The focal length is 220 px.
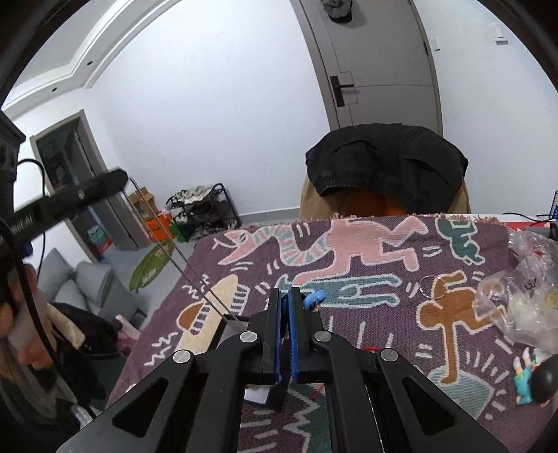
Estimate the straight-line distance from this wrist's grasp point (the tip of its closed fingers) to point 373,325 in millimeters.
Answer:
215

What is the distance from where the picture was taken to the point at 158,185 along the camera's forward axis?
6.780 feet

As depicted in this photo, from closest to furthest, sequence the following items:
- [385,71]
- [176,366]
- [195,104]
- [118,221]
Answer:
[176,366], [385,71], [195,104], [118,221]

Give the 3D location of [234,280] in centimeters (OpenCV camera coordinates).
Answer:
(-10.0, 8.4, 43.5)

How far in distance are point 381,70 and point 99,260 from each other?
167.34 inches

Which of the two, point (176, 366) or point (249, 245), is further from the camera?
point (249, 245)

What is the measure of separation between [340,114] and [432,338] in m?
1.507

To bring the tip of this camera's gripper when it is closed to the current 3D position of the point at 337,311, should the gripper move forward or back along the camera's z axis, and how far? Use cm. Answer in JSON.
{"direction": "forward", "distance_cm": 18.5}

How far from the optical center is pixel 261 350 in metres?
0.076

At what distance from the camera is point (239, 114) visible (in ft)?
4.753

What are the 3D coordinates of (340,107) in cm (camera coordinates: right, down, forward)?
(41.1, -93.1, 126.7)

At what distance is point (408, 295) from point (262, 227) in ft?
1.136

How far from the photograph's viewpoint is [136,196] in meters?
2.127

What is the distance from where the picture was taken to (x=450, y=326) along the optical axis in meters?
0.221

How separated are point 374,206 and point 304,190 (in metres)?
0.228

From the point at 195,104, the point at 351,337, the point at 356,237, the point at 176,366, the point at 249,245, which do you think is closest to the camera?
the point at 176,366

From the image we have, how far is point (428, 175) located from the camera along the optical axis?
0.448 meters

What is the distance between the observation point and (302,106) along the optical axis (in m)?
1.330

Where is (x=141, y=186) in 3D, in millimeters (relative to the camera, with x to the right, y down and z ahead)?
(-1705, -645, 2131)

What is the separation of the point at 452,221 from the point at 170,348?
60.8 centimetres

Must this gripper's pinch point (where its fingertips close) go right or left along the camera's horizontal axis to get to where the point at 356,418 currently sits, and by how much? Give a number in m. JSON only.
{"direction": "right", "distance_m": 0.019}

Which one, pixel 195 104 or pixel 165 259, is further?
pixel 165 259

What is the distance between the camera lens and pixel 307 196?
0.638 meters

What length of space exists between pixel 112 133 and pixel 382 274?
2872mm

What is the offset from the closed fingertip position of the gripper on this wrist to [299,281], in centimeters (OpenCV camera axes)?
(3.0, 3.8, 25.6)

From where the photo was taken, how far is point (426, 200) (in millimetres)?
460

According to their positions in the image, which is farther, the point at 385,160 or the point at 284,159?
the point at 284,159
